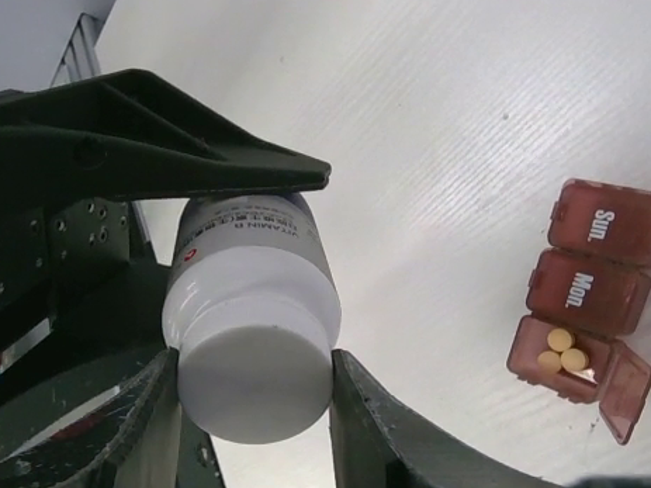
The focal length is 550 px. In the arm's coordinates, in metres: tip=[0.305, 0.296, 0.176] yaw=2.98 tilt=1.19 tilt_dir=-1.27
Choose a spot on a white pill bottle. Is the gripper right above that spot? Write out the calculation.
White pill bottle: at (250, 317)
Spot straight below the gripper: (260, 362)
Error right in the picture ~ 0.016 m
Error up in the picture ~ 0.011 m
Picture right, in the arm's axes = (cos(yaw), sin(yaw)) = (cos(2.98), sin(2.98)) = (-0.987, 0.161)
Picture up, in the arm's axes = (-sin(yaw), cos(yaw)) = (-0.161, -0.987)
Move = error right * picture right + error up * picture up = 0.016 * (-0.987, 0.161) + 0.011 * (-0.161, -0.987) = (-0.018, -0.008) m
New position = tip + move = (0.305, 0.296) + (-0.018, -0.008) = (0.287, 0.288) m
Length of the move = sqrt((-0.018)**2 + (-0.008)**2) = 0.01970 m
Lined up (within 0.02 m)? 0.01970 < 0.02, so yes
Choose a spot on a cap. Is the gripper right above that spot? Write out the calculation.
Cap: at (253, 367)
Spot straight below the gripper: (260, 362)
Error right in the picture ~ 0.013 m
Error up in the picture ~ -0.001 m
Picture right, in the arm's axes = (cos(yaw), sin(yaw)) = (cos(2.98), sin(2.98)) = (-0.987, 0.161)
Picture up, in the arm's axes = (-sin(yaw), cos(yaw)) = (-0.161, -0.987)
Move = error right * picture right + error up * picture up = 0.013 * (-0.987, 0.161) + (-0.001) * (-0.161, -0.987) = (-0.013, 0.003) m
New position = tip + move = (0.305, 0.296) + (-0.013, 0.003) = (0.292, 0.299) m
Length of the move = sqrt((-0.013)**2 + 0.003**2) = 0.013 m
Lined up (within 0.02 m)? 0.013 < 0.02, so yes
